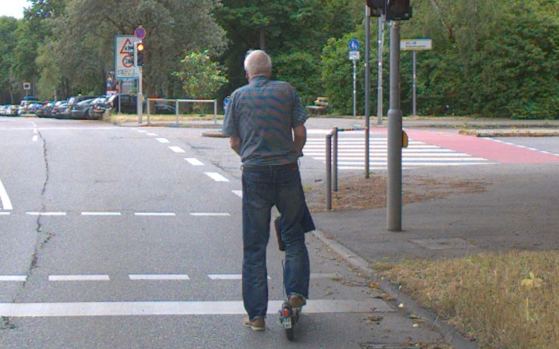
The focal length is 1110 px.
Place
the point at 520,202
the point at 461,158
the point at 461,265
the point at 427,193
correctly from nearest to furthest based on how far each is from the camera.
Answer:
the point at 461,265, the point at 520,202, the point at 427,193, the point at 461,158

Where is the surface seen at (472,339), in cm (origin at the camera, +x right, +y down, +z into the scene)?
(120, 98, 711)

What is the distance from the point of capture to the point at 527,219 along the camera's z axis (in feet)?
43.3

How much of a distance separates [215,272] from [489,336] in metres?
3.38

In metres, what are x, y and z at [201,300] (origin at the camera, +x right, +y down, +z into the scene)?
(-0.60, 0.92, 8.54)

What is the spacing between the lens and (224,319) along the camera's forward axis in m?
7.72

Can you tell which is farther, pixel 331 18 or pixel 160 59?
pixel 331 18

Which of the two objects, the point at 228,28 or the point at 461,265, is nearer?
the point at 461,265

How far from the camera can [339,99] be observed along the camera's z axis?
4848 cm

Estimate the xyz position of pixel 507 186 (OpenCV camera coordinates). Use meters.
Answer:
(3.55, 0.16, 17.64)

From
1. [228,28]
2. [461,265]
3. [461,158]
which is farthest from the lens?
[228,28]

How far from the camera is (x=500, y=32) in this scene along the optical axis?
4294 cm

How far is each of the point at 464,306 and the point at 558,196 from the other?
28.6 ft

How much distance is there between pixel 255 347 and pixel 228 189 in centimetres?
1042

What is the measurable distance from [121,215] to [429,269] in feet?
19.0

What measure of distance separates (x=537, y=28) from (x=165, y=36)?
1681 centimetres

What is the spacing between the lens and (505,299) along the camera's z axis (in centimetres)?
725

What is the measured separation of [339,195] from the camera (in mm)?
16663

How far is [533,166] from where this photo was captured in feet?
73.8

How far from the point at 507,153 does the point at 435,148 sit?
1763 millimetres

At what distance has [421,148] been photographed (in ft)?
89.9

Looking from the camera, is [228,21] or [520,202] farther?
[228,21]

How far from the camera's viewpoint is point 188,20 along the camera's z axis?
51397 millimetres
